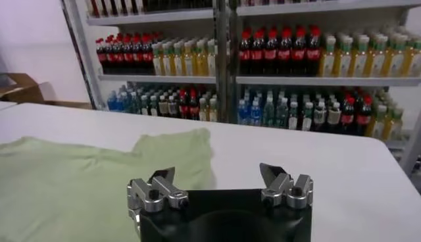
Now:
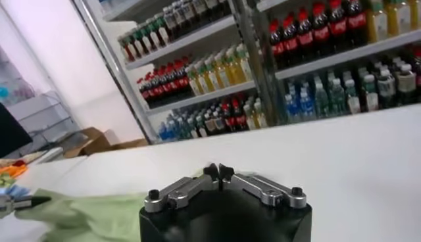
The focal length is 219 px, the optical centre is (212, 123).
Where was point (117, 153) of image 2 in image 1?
[55, 109]
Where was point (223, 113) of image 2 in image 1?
[179, 99]
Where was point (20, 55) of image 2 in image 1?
out of view
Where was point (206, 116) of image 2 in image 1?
[161, 97]
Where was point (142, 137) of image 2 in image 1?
[87, 100]
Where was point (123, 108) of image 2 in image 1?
[71, 64]
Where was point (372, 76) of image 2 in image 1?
[312, 104]
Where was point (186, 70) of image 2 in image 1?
[153, 46]
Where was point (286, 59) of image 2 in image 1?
[249, 67]
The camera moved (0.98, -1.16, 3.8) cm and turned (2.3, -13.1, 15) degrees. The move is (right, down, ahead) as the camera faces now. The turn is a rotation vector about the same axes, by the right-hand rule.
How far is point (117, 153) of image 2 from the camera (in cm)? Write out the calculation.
Same point in image 1: (55, 109)
Lens distortion: small
Corrected for the turn = (55, 109) rotated by (-2.3, 13.1, -15) degrees = (123, 149)
Parallax in x = 123 − 117 = 6 px, too small to triangulate
Depth ≈ 82.2 cm
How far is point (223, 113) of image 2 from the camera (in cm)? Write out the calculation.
Same point in image 1: (179, 99)
Lens distortion: small
Corrected for the turn = (179, 99) rotated by (-2.3, 13.1, -15) degrees = (225, 111)
Parallax in x = 225 − 223 = 2 px, too small to triangulate
Depth ≈ 144.7 cm
